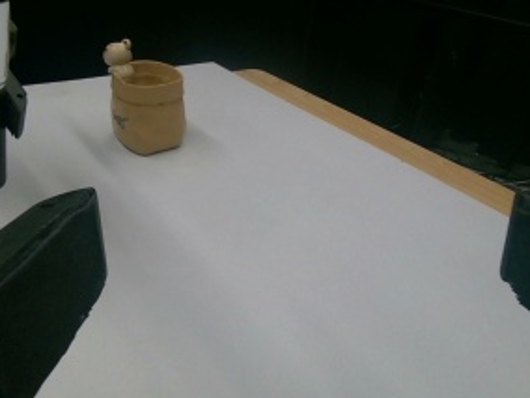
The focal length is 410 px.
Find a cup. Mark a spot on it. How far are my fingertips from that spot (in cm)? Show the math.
Where the fingertips would meet: at (296, 197), depth ≈ 11.2 cm
Cup: at (148, 107), depth ≈ 39.7 cm
Ahead = object depth - fingertip depth = 39.7 - 11.2 = 28.5 cm
Right of the fingertips ≈ -12.2 cm
Down from the fingertips ≈ -7.1 cm
Straight-line distance = √(ahead² + right² + down²) = √(28.5² + (-12.2)² + (-7.1)²) = 31.8 cm
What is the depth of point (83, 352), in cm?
23.1
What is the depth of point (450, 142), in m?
1.93
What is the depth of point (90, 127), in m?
0.46
